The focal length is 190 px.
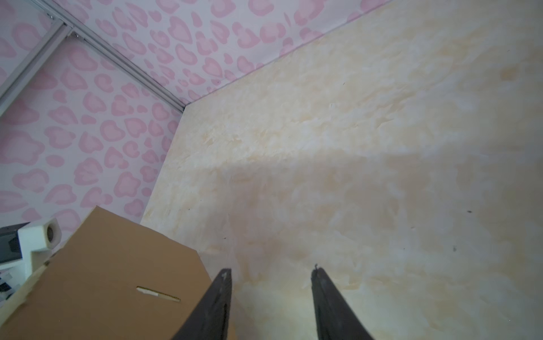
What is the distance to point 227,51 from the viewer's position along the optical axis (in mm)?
602

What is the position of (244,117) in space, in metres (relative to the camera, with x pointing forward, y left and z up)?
(0.533, 0.069, 0.140)

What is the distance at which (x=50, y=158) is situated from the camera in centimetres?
55.8

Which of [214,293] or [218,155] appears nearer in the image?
[214,293]

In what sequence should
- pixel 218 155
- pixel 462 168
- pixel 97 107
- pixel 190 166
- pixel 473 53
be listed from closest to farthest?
pixel 462 168
pixel 473 53
pixel 218 155
pixel 190 166
pixel 97 107

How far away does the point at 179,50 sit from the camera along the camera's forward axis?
629 millimetres

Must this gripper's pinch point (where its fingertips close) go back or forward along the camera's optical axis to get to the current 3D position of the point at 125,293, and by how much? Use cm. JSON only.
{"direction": "forward", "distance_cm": 8.0}

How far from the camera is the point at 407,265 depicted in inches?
8.76

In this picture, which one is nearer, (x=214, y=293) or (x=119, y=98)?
(x=214, y=293)

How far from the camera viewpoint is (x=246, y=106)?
54.9cm

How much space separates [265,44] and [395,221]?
21.34 inches

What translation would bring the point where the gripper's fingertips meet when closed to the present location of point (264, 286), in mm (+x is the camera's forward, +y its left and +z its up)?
(216, 9, -127)

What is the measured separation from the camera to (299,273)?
0.946 ft

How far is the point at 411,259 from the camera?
223mm

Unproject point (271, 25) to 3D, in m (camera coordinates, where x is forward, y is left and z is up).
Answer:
(0.509, -0.004, 0.362)

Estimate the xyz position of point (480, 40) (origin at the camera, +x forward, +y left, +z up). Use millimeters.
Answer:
(270, -300, 173)

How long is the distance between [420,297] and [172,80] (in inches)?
35.47

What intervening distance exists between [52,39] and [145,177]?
1.491ft

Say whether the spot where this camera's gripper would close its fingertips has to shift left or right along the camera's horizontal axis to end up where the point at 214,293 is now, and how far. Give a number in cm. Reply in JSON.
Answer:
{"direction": "left", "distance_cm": 2.3}

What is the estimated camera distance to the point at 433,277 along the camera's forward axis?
0.206m

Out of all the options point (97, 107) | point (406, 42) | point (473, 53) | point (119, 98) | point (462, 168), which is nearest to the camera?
point (462, 168)

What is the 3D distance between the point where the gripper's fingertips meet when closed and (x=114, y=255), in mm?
203

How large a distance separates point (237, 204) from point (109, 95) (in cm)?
64.9

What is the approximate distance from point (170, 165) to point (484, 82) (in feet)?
2.558

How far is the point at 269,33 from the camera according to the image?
52.9cm

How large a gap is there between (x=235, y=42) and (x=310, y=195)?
19.50 inches
